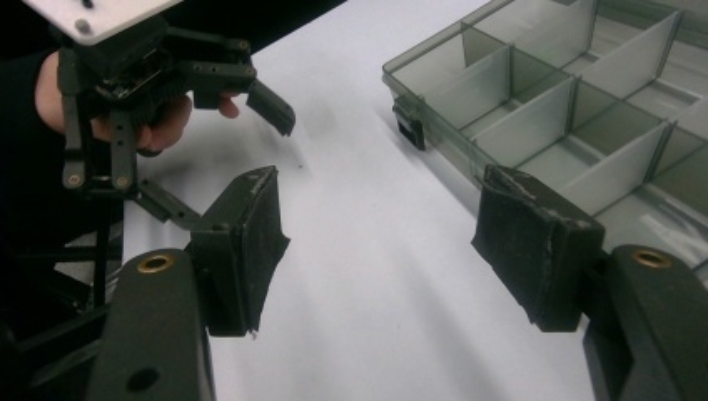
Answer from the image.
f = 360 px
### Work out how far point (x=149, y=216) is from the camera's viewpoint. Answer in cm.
31.1 centimeters.

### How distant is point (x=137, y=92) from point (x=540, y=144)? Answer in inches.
I get 9.4 inches.

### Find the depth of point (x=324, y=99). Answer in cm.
Close to 32.2 centimeters.

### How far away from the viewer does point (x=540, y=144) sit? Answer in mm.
The depth is 207 millimeters.

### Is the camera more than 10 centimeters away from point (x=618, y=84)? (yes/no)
Yes.

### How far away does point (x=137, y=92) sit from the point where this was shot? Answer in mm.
It's roughly 217 millimeters from the lens.

